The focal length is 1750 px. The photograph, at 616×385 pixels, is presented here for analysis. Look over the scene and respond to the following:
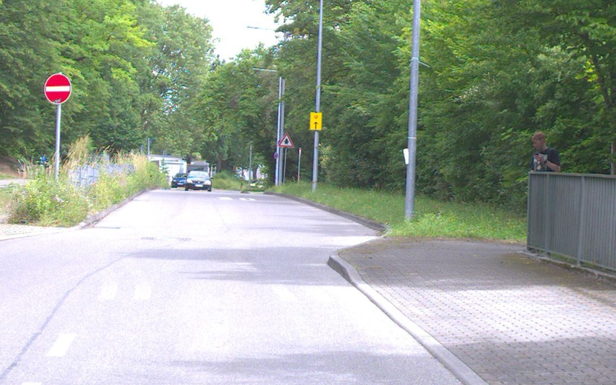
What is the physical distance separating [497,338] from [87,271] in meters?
8.05

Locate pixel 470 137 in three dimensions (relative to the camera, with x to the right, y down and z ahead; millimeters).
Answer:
(3755, -1258, 40212)

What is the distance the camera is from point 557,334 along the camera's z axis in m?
14.3

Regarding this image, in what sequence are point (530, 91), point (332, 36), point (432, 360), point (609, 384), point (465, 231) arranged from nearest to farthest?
1. point (609, 384)
2. point (432, 360)
3. point (465, 231)
4. point (530, 91)
5. point (332, 36)

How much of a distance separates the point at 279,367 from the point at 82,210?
794 inches

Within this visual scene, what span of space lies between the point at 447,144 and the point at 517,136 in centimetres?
730

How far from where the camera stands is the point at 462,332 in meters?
14.7

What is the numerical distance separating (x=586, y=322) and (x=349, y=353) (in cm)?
293

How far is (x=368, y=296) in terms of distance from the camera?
1833 cm

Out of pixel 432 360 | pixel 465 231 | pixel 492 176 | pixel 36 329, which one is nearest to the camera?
pixel 432 360

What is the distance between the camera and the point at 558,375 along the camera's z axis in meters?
11.8

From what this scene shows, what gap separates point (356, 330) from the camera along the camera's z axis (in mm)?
14996

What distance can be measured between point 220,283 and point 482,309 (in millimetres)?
4199

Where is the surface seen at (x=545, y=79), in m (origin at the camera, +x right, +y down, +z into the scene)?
(4.39, -2.08, 32.21)

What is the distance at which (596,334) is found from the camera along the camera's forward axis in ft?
46.7

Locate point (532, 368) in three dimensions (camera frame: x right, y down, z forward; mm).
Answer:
(1552, 1213, 12124)

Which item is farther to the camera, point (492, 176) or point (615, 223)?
point (492, 176)

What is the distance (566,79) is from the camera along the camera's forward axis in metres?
31.2

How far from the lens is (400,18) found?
54.5 metres

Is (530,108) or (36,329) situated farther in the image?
(530,108)

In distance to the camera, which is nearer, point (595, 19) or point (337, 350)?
point (337, 350)

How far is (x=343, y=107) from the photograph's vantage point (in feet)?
216

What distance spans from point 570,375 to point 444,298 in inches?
238
